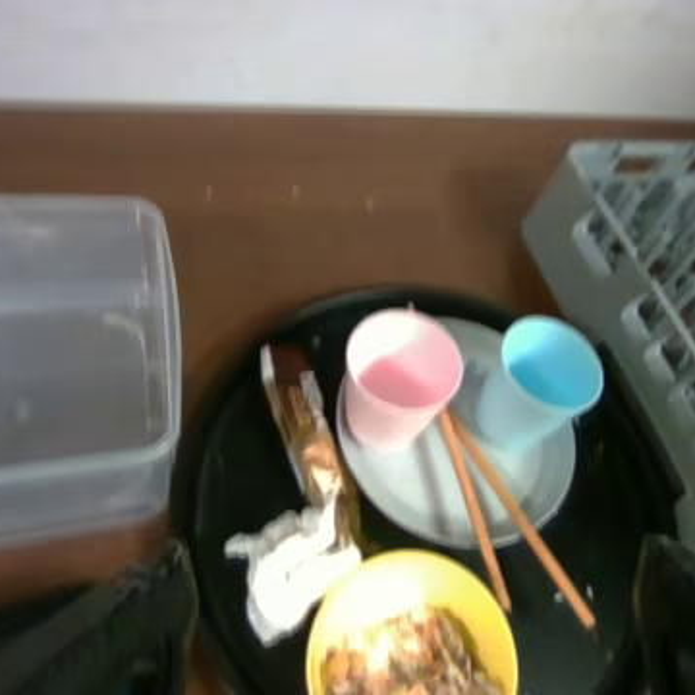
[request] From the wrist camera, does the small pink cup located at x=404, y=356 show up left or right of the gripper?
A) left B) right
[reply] A)
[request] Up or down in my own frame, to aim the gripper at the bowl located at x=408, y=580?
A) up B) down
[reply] B)
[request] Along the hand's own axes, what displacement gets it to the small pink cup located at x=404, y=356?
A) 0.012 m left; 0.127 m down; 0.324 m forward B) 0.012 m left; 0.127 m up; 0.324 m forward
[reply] A)
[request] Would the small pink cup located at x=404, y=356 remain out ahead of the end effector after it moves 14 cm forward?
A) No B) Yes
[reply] B)
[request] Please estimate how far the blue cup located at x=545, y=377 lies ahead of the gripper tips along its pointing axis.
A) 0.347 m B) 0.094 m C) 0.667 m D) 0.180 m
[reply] A)
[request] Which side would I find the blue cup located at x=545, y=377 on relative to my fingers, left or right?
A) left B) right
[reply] B)
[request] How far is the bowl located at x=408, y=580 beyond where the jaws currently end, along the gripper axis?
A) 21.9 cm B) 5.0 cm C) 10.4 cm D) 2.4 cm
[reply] A)
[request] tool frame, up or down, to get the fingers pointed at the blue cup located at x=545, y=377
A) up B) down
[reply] B)
